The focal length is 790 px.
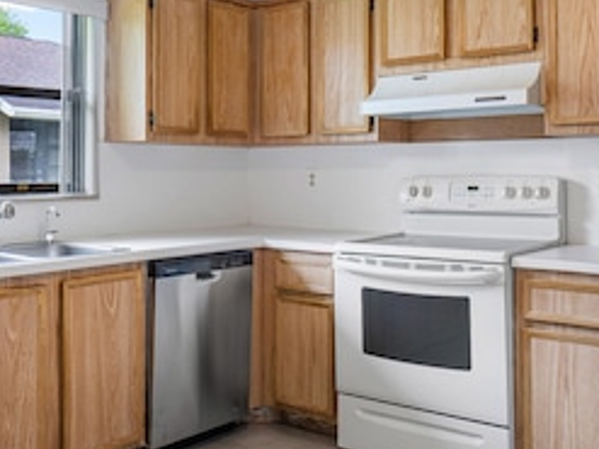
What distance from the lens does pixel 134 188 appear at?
13.2ft

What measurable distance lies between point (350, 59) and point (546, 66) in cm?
99

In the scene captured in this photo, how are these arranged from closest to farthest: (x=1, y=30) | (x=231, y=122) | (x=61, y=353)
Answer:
1. (x=61, y=353)
2. (x=1, y=30)
3. (x=231, y=122)

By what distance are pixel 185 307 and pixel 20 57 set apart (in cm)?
140

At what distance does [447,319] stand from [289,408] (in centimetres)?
101

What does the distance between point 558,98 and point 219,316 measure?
5.67 ft

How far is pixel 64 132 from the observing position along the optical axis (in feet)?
12.4

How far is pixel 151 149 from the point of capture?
4.10 m

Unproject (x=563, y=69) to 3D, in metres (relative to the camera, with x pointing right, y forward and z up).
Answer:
(1.06, 3.23, 0.63)

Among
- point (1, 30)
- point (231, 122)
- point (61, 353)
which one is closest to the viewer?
point (61, 353)

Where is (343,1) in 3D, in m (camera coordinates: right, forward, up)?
(0.21, 3.90, 1.12)

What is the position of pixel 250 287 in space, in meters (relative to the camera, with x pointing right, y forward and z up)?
(-0.24, 3.74, -0.29)

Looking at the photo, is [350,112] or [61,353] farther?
[350,112]

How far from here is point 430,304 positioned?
128 inches

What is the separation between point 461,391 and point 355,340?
1.70 feet

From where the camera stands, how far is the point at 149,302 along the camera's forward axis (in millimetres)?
3280

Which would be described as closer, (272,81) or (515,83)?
(515,83)

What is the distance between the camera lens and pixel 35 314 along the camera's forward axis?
2.82m

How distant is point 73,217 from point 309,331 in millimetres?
1242

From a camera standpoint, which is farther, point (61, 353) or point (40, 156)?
point (40, 156)

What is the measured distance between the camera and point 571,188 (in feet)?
11.7

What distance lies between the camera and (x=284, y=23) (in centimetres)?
412

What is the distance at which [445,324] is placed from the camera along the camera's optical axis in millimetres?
3220
